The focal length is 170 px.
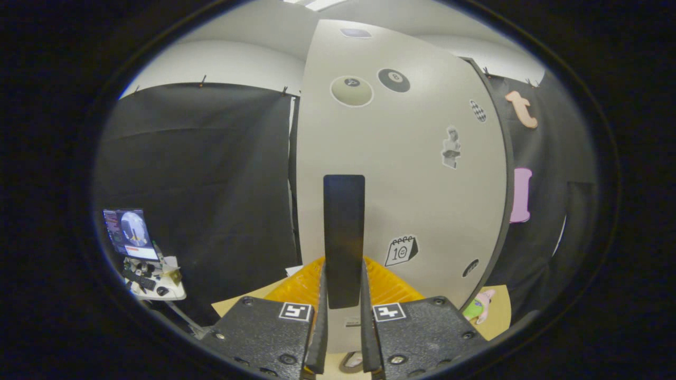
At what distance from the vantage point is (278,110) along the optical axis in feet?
3.422

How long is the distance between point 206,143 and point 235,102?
14.77 inches

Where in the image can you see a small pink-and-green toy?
[479,306]

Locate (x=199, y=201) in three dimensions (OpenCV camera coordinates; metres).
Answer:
(-0.854, 0.064, 0.734)

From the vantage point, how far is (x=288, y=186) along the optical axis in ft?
3.636

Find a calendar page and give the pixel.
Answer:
(401, 249)

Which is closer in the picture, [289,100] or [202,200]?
[202,200]

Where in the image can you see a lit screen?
(126, 232)

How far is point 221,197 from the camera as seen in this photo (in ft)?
2.723

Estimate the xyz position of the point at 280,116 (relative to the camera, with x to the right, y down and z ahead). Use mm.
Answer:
(-455, -628, 1056)

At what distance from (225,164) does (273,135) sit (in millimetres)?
397

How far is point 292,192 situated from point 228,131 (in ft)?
2.150

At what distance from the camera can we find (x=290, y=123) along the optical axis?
111.7cm

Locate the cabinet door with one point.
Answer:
[412,184]

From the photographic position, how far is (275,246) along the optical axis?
104.7 centimetres

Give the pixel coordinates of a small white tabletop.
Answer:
(163,291)

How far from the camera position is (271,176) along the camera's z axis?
1031mm

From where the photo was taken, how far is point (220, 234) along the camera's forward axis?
821mm

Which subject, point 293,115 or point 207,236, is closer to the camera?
point 207,236

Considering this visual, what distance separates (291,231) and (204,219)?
0.615 meters

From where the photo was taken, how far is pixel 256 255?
37.70 inches
